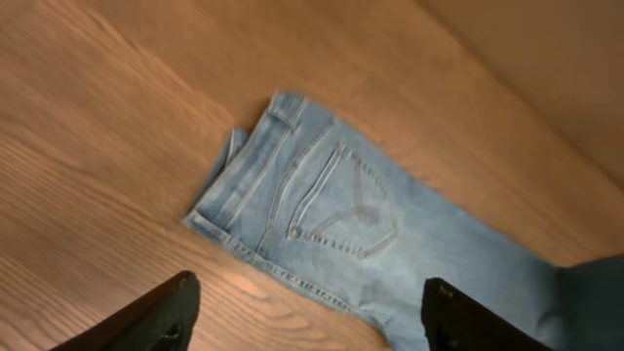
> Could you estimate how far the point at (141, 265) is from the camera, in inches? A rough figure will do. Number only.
15
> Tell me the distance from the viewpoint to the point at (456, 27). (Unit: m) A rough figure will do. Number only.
0.56
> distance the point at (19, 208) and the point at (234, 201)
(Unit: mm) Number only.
237
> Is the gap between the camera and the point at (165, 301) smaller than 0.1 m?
yes
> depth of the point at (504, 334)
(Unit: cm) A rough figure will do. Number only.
6
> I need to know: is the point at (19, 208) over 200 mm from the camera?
yes
